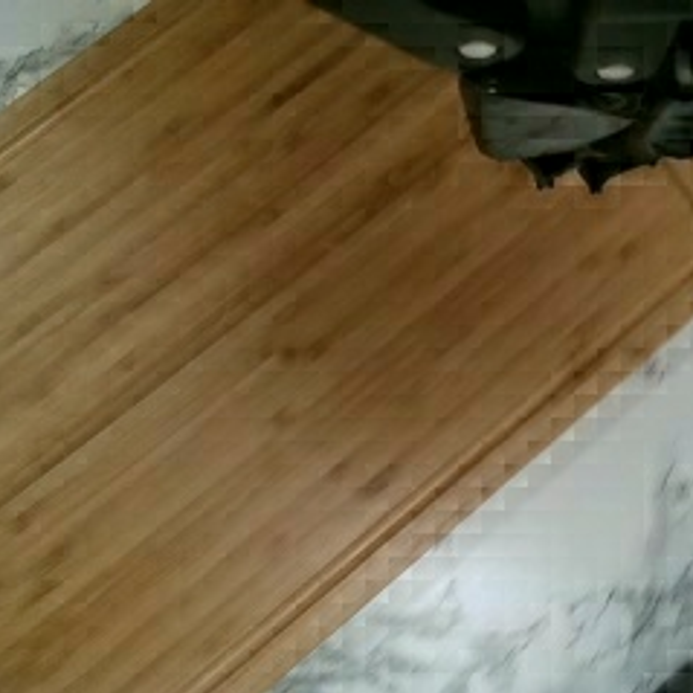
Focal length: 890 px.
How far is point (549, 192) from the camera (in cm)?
43.2
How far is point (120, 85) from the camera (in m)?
0.45
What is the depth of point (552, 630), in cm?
40.3
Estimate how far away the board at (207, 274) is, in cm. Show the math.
True span ≈ 29.6 cm
Edge pixels: (56, 72), (418, 555)
Span in the image = √((418 − 56)² + (555 − 72)²) = 604 px
Distance = focal length × true span / span in the image = 890 × 29.6 / 604 = 43.6 cm
